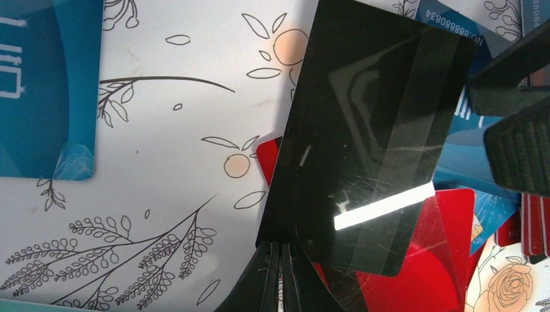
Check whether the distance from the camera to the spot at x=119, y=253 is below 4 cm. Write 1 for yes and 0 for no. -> 0
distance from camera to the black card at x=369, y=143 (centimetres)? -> 9.3
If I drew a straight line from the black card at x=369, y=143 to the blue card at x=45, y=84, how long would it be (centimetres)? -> 9.7
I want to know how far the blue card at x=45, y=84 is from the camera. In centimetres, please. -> 7.6
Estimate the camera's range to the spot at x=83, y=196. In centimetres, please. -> 8.2
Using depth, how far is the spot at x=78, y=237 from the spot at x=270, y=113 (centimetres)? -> 6.9
